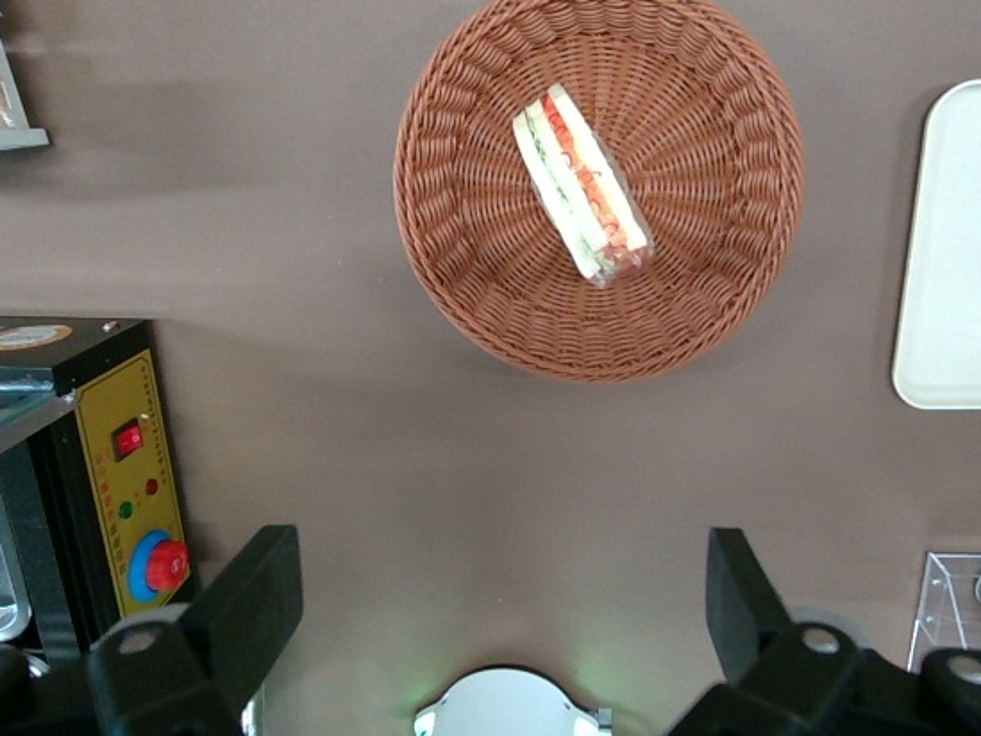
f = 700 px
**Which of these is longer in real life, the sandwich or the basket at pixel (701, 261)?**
basket

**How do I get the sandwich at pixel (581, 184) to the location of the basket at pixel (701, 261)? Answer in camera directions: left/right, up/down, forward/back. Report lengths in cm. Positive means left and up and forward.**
[-9.8, -4.3, +9.3]

